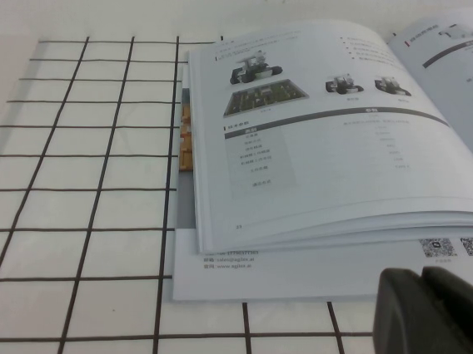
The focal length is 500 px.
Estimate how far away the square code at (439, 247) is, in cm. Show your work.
Actual span ~ 2.0 cm
Edges: (422, 248), (453, 247)
Span in pixels = sqrt((453 - 422)**2 + (248 - 247)**2) = 31 px
Distance from the camera = focal length * actual span / span in pixels = 500 * 2.0 / 31 = 32.3 cm
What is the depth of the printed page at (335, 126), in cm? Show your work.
Actual span ~ 21.0 cm
Edges: (193, 144), (440, 114)
Span in pixels = sqrt((440 - 193)**2 + (144 - 114)**2) = 249 px
Distance from the camera = focal length * actual span / span in pixels = 500 * 21.0 / 249 = 42.2 cm
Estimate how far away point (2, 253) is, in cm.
33.2
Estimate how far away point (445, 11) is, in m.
0.566
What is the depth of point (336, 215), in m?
0.333
